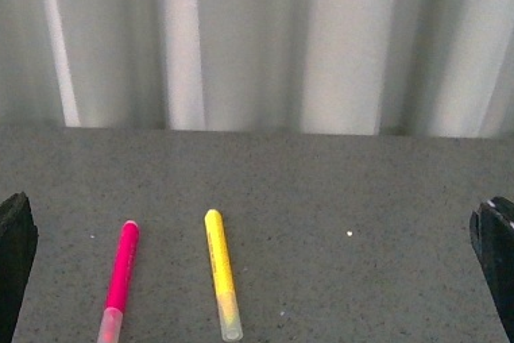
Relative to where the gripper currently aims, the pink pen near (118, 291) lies 0.076 metres to the left and 0.283 metres down.
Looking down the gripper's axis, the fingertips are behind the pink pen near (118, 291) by 0.215 metres.
